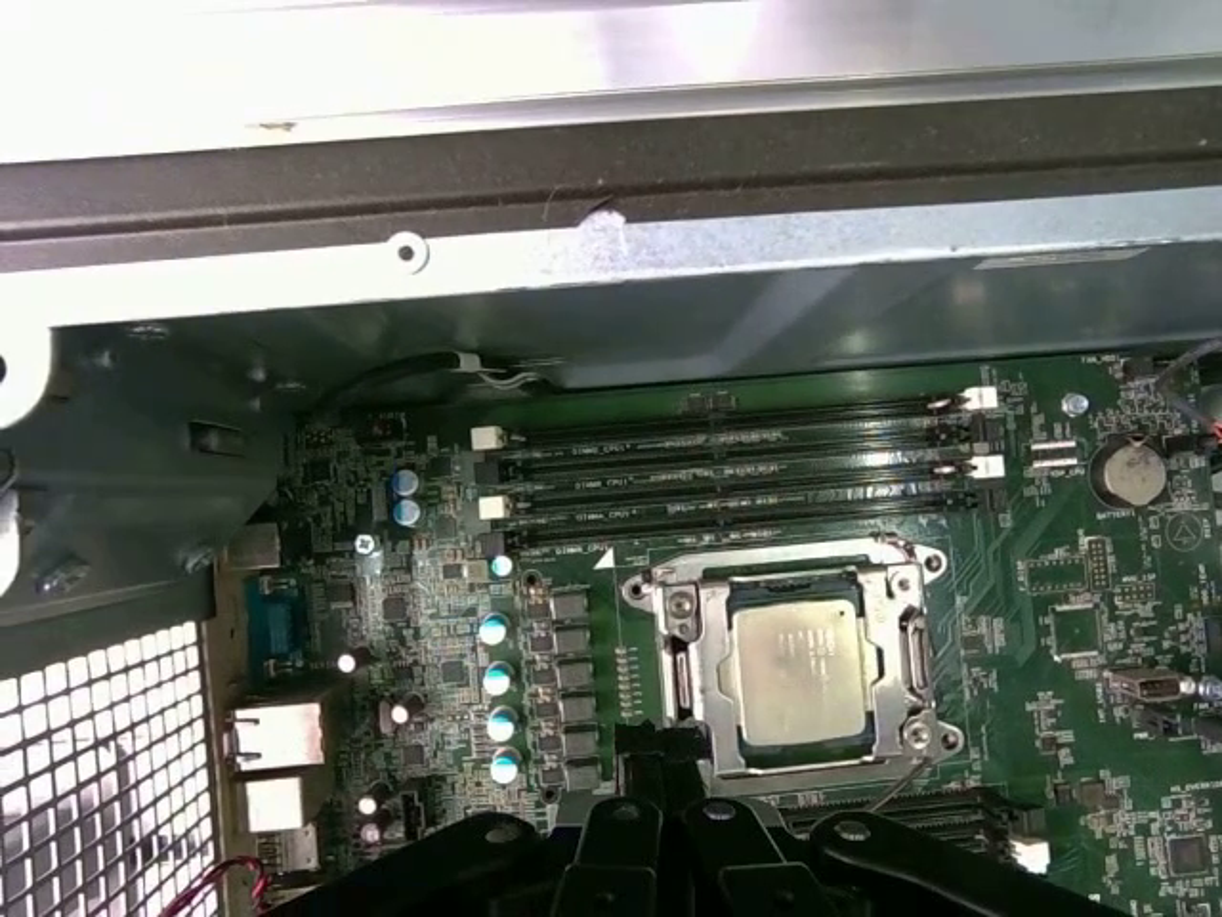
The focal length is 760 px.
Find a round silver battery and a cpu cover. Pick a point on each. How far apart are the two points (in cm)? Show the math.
Round silver battery: at (1131, 469), depth ≈ 23.6 cm
Cpu cover: at (692, 652), depth ≈ 22.8 cm
Offset across the image ≈ 15.0 cm
Depth offset = 23.6 - 22.8 = 0.8 cm
Total distance = √(offset across the image² + depth offset²) = √(15.0² + 0.8²) = 15.0 cm
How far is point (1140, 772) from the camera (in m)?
0.239
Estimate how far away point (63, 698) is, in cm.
14.3
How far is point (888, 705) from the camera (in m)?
0.229
